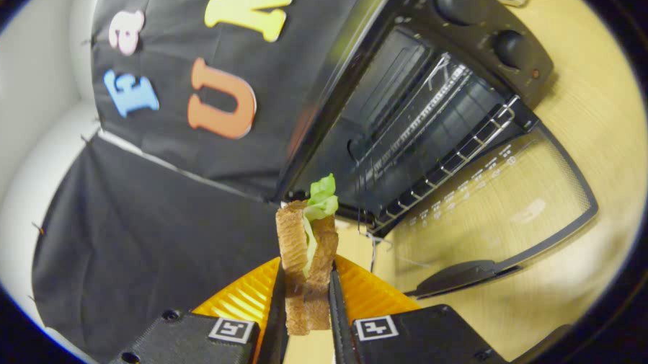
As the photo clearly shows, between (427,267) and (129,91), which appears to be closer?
(427,267)

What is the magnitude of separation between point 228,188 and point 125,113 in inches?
31.17

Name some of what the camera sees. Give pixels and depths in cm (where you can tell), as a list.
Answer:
- pale wooden table (597, 119)
- ribbed orange plate (234, 300): 8.8 cm
- wire rack (440, 133)
- black handle (458, 277)

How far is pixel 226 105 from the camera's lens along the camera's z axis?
79.8 cm

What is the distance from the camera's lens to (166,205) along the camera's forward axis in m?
0.951

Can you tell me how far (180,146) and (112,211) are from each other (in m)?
0.536

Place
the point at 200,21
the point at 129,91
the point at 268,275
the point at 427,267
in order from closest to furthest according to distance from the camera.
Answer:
1. the point at 268,275
2. the point at 427,267
3. the point at 200,21
4. the point at 129,91

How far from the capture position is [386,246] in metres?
0.356

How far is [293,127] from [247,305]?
78.8 cm

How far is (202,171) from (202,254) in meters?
0.475

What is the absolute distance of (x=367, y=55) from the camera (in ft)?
0.495

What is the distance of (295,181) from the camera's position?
0.279 m

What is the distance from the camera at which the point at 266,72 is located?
2.218 feet

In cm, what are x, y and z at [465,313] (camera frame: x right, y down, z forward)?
(14.1, 14.9, 16.5)

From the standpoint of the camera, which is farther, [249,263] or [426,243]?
[249,263]

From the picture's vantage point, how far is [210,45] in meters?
0.626

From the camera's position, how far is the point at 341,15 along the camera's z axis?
1.632 feet

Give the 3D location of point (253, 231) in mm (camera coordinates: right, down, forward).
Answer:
(-326, 266, 1051)
